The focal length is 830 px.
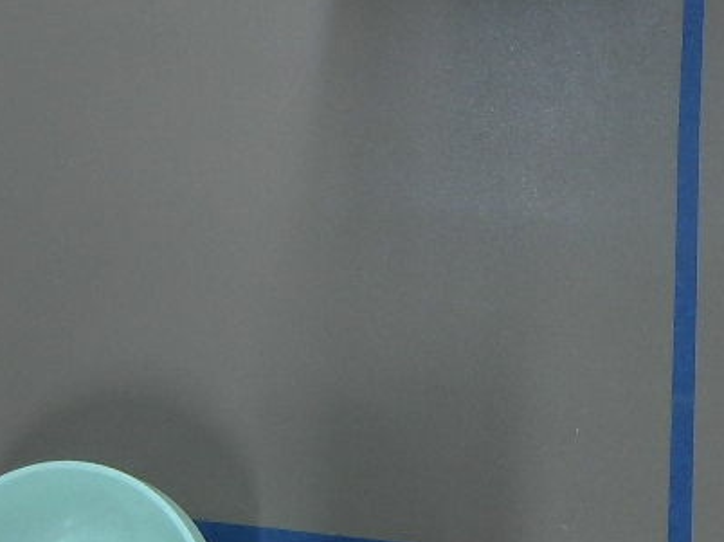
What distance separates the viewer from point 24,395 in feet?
1.401

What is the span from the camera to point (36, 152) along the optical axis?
451mm

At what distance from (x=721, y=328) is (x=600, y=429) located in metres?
0.073

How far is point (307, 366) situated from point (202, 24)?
0.193 meters

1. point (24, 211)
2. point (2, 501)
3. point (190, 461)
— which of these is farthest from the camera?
point (24, 211)

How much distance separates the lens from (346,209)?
41.7cm

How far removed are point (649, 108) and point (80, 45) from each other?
304 millimetres

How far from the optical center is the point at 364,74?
428 millimetres

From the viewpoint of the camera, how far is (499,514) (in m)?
0.378

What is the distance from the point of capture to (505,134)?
410 millimetres

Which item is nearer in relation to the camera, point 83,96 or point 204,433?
point 204,433

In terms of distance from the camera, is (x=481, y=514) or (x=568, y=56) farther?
(x=568, y=56)

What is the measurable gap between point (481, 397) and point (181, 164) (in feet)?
0.636

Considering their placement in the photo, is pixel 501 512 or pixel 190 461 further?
pixel 190 461

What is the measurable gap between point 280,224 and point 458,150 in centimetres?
9.7

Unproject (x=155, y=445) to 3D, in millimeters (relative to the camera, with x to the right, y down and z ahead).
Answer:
(-98, 83, 412)

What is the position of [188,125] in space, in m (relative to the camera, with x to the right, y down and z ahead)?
(-0.091, -0.077, 0.439)

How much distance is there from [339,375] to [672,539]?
0.167 m

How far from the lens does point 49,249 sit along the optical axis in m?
0.439

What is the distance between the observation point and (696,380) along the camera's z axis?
1.224ft

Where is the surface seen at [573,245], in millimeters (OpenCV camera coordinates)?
(102, -12, 394)

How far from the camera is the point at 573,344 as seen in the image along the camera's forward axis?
386 mm

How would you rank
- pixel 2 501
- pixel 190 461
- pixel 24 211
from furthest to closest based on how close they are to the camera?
pixel 24 211 > pixel 190 461 > pixel 2 501
